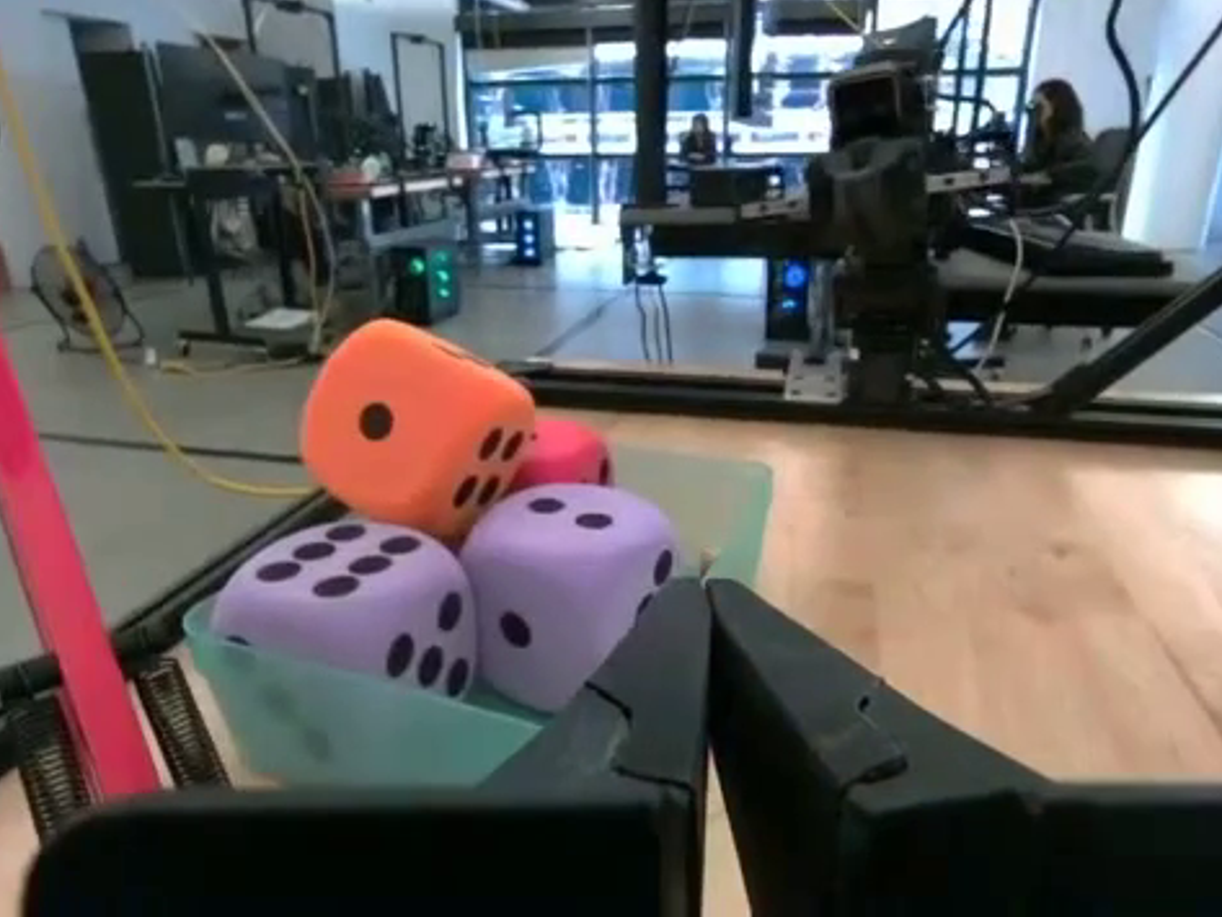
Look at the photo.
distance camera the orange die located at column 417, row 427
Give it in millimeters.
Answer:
357 mm
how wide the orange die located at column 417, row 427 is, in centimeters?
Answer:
10.3 cm
